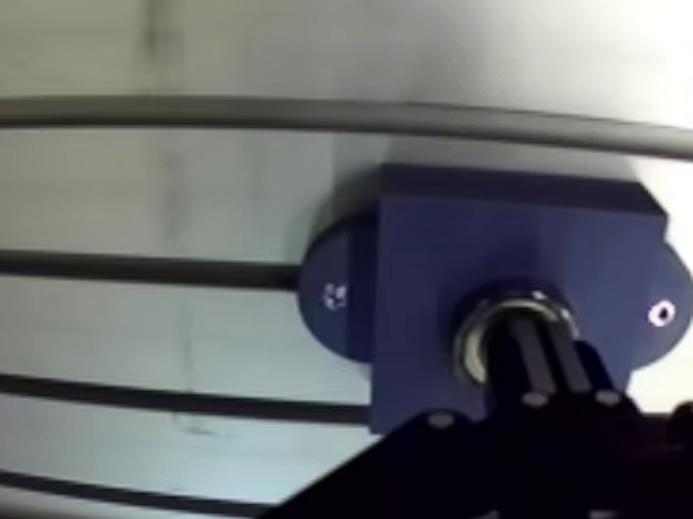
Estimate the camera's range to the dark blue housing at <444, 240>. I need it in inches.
7.1

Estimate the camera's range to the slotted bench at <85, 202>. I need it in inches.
8.2

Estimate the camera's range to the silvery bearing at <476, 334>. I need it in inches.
7.1

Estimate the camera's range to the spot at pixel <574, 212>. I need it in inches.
6.9

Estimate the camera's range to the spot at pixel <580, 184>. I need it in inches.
7.5

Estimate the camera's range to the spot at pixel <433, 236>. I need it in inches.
7.1

